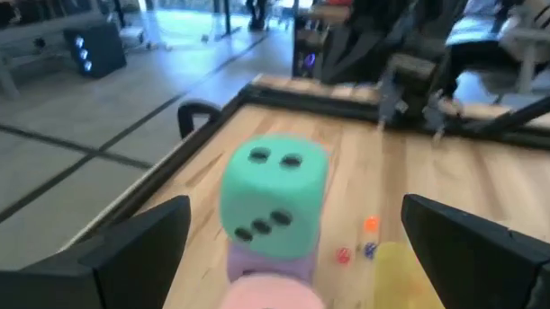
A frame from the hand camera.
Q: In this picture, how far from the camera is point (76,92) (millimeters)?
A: It's 2899 mm away.
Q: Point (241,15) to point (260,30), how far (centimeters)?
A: approx 38.2 cm
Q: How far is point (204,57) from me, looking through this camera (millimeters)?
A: Point (204,57) sits about 3762 mm away.
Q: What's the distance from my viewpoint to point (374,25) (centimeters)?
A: Depth: 32.8 cm.
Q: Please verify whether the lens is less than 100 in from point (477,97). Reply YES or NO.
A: YES.
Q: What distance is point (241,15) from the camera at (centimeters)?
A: The depth is 482.4 cm.
